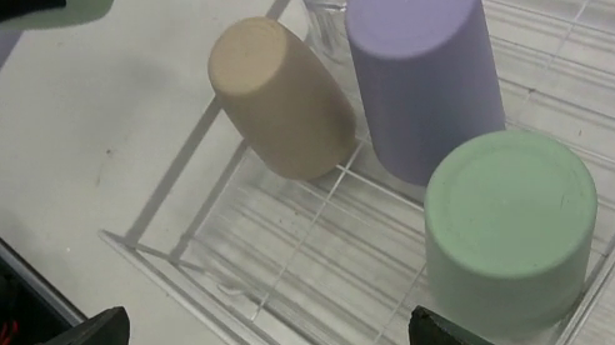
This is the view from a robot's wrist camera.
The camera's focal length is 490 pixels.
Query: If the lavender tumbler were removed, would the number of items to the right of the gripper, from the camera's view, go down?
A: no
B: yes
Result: B
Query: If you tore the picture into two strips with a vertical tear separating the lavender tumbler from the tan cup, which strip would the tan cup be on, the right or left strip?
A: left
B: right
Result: A
